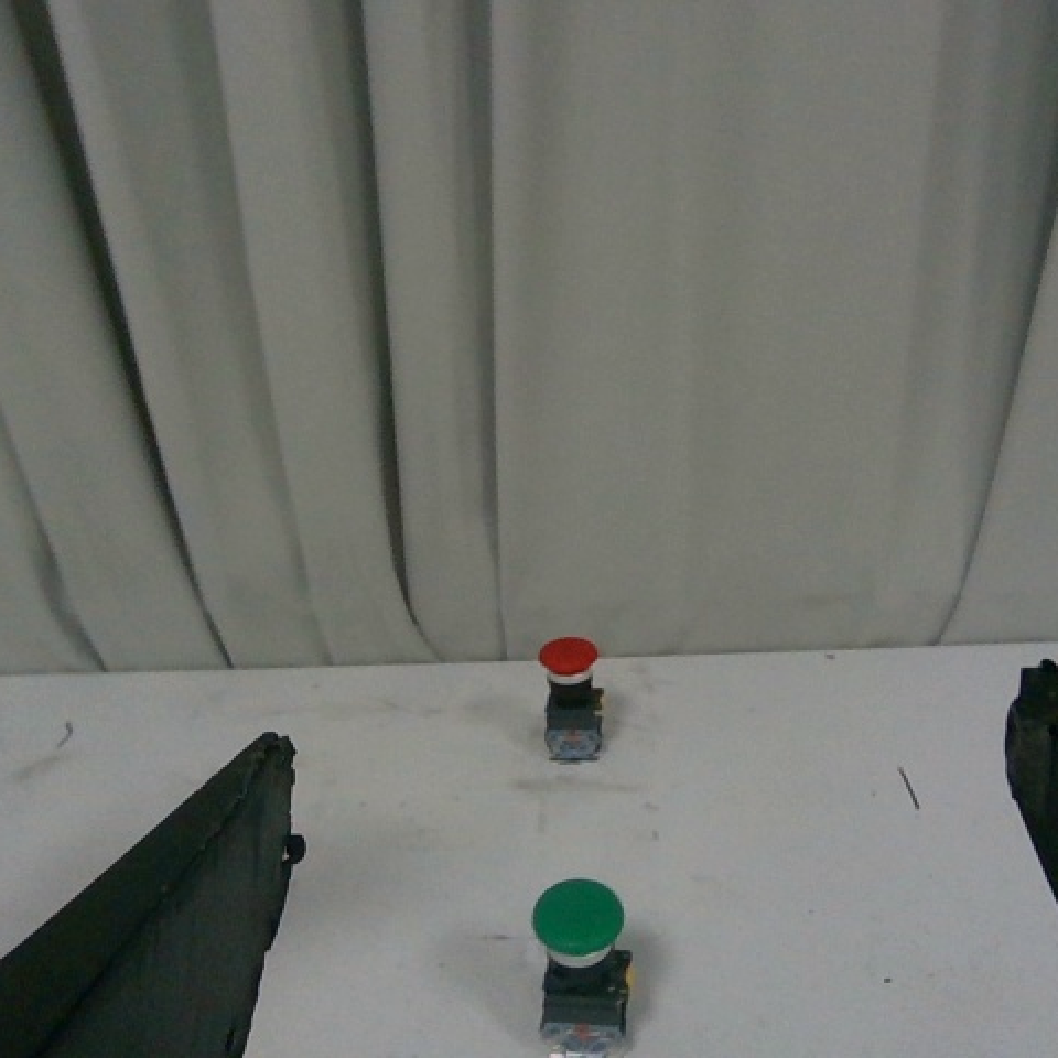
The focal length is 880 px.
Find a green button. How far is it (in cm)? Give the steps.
Location: (576, 913)
Endpoints: (534, 918), (622, 918)
Apparent size = 622 - 534 = 88 px
Real size ≈ 3.6 cm
Distance = focal length · real size / apparent size = 880 · 3.6 / 88 = 36.0 cm
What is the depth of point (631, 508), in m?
0.611
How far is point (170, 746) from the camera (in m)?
0.619
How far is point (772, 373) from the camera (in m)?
0.560
